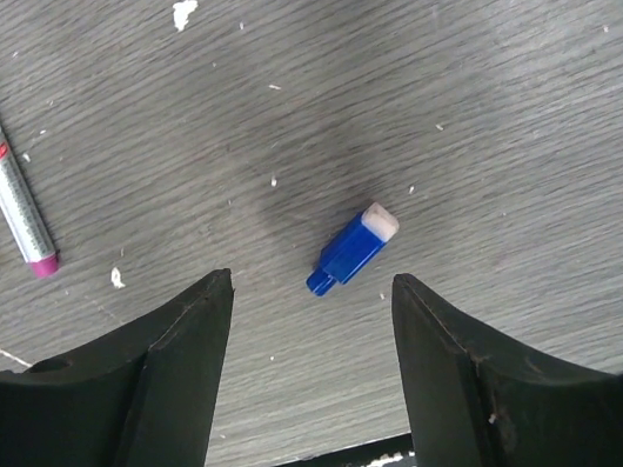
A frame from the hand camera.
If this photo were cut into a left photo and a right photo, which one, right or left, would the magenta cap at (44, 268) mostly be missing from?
Right.
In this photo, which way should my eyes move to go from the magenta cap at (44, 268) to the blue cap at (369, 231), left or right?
Right.
